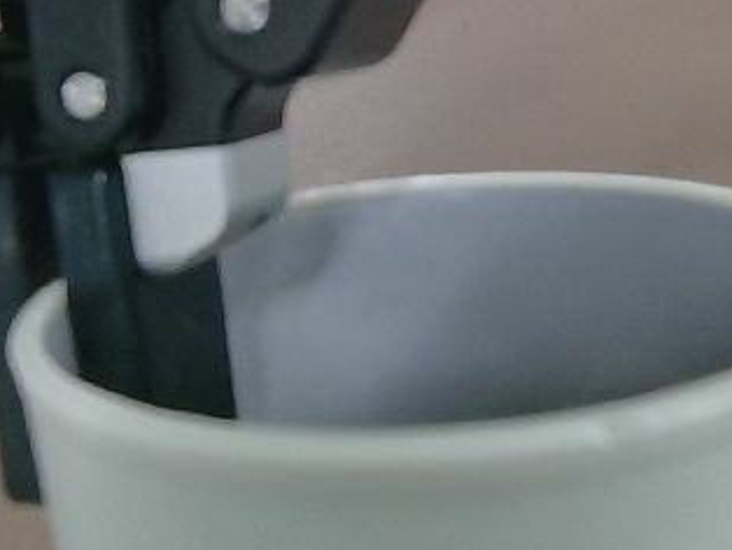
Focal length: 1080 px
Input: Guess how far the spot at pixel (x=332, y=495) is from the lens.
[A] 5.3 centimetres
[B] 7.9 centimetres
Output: B
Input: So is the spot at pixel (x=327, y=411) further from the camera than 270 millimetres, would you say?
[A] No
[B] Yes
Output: A
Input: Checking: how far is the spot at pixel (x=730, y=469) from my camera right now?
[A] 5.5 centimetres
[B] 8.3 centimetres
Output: B
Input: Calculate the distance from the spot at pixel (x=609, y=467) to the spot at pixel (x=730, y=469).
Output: 1.1 centimetres.
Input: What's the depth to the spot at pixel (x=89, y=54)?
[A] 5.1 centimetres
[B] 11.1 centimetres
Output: B
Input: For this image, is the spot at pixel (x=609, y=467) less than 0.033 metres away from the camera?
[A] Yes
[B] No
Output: B
